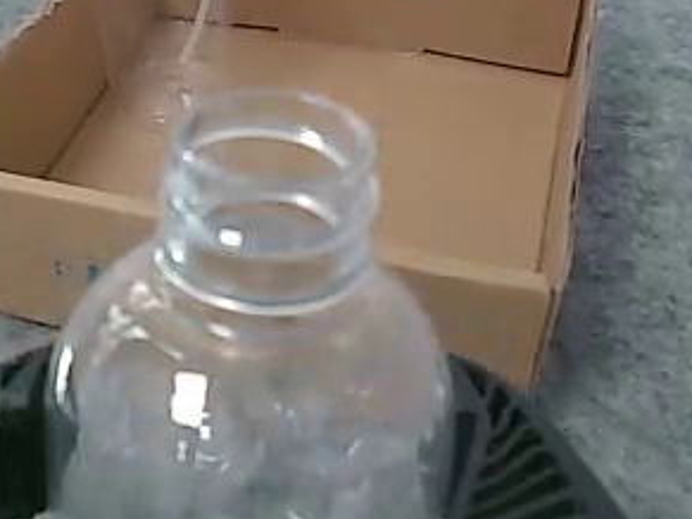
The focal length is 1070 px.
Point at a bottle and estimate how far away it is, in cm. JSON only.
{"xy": [253, 413], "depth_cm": 11.1}
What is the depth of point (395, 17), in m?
0.378
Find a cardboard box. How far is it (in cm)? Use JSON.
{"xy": [448, 24], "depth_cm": 37.2}
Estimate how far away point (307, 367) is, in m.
0.113
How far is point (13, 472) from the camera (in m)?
0.112
